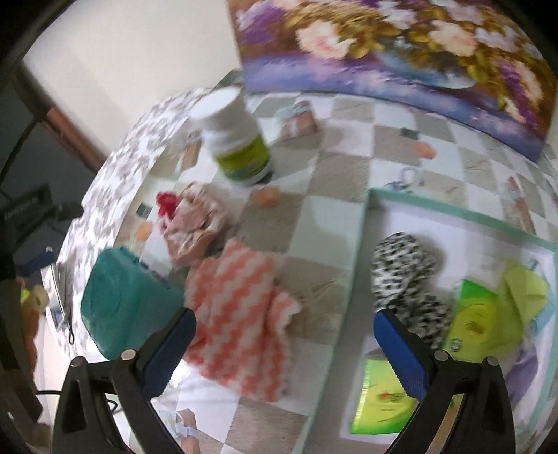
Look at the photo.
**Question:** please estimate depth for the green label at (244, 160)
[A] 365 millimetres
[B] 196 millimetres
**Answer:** B

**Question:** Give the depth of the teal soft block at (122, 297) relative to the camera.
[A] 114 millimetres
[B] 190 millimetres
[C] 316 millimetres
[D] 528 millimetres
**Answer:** A

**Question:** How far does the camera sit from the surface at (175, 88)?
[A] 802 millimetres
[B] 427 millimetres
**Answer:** B

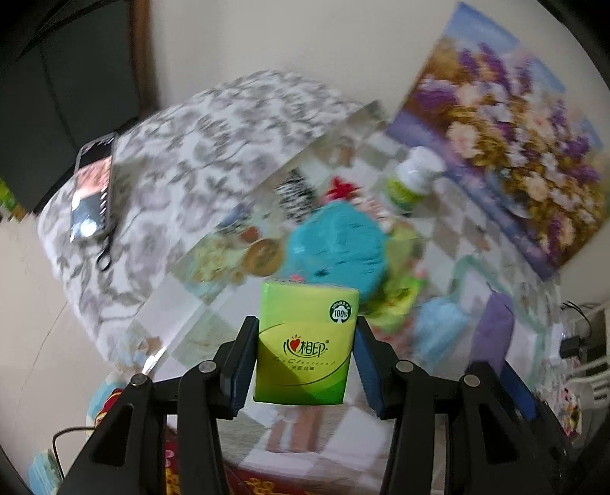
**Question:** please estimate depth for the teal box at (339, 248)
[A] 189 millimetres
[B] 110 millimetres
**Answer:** A

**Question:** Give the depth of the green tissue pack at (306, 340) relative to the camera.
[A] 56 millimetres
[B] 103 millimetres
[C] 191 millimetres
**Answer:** B

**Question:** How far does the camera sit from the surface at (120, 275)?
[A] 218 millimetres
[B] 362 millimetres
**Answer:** A

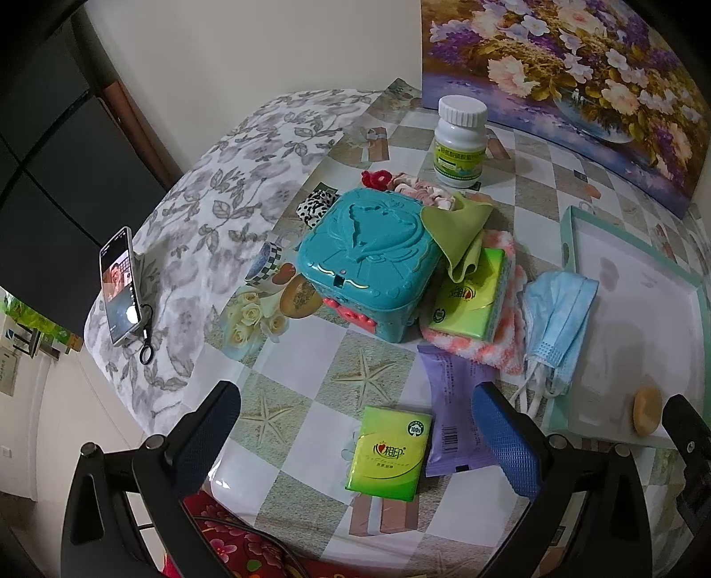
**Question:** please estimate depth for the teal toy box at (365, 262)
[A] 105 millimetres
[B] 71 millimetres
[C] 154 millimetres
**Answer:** C

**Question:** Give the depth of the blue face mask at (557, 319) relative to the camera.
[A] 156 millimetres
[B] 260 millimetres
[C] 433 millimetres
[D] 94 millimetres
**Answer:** A

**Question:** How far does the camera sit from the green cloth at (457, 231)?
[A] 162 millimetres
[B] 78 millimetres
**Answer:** A

